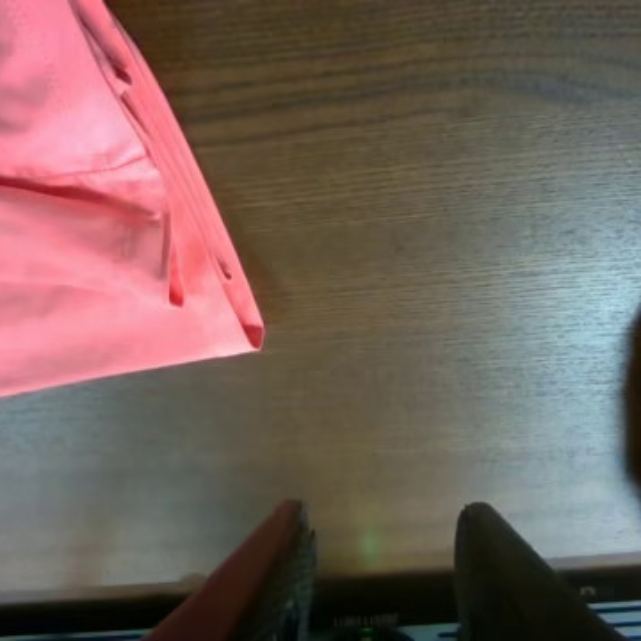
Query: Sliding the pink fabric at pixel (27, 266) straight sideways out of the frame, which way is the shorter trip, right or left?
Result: left
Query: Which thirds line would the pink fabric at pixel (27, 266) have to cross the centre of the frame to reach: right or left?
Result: right
